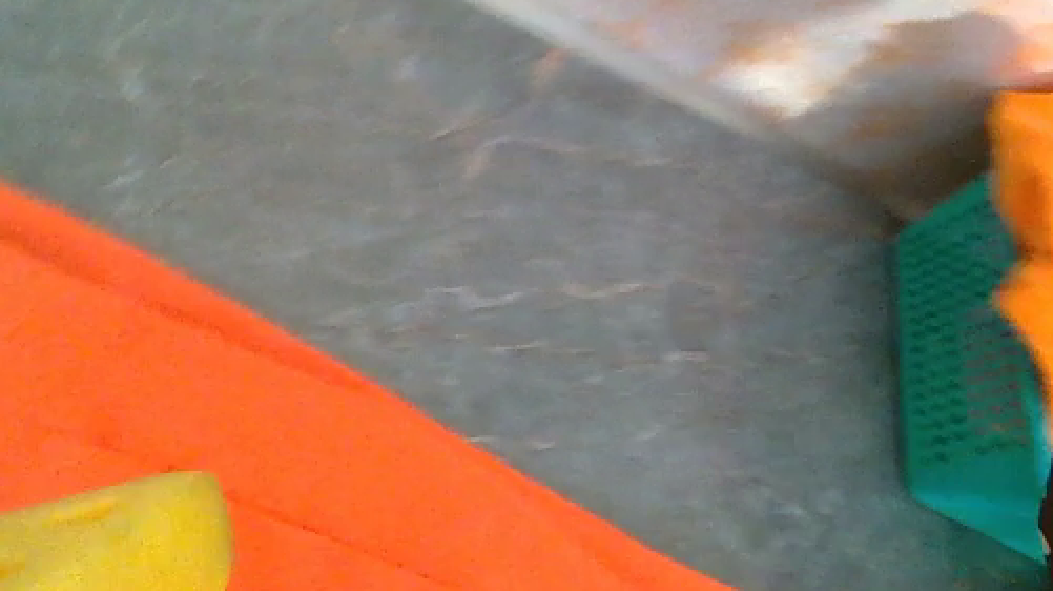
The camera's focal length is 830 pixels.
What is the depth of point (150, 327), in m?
0.248
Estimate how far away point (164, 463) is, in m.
0.235
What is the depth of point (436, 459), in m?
0.287
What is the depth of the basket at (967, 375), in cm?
54.8
